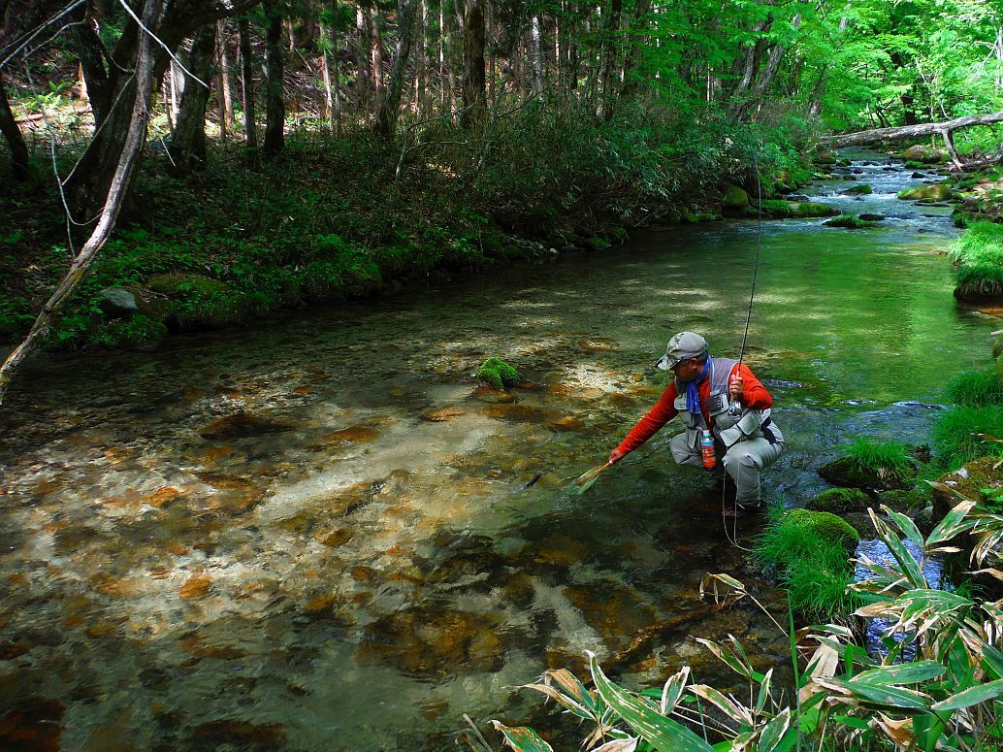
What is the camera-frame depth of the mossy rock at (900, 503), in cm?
441.0
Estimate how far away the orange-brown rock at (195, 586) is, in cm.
375.8
